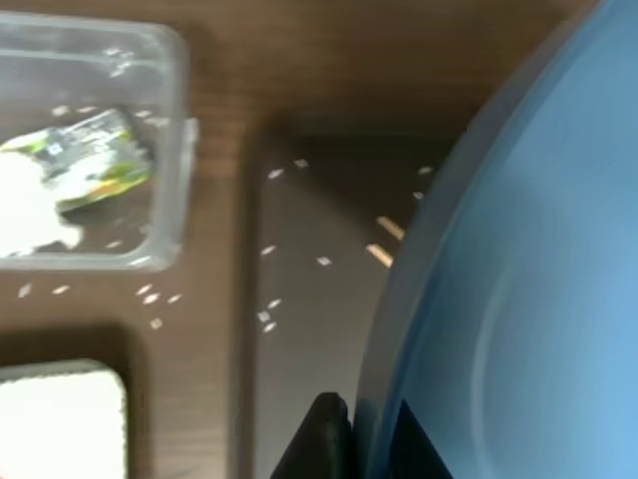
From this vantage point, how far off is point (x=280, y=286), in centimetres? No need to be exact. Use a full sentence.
Along the camera's viewing axis, point (x=280, y=286) is 38 centimetres out.
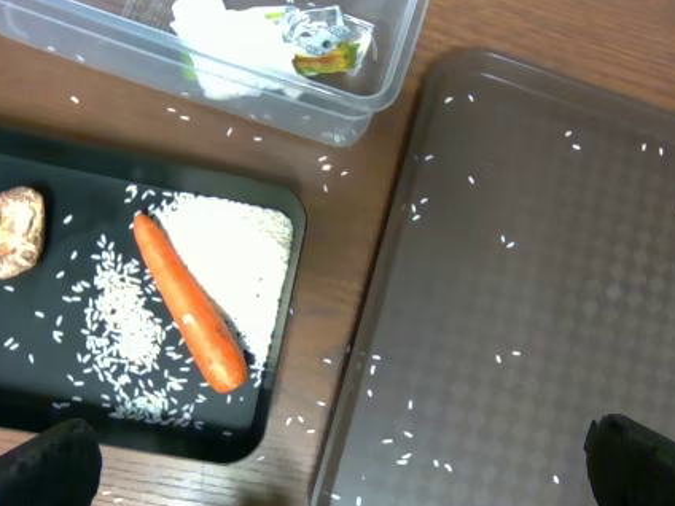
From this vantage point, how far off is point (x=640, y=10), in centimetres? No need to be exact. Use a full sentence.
Along the camera's viewing axis, point (x=640, y=10) is 46 centimetres out.
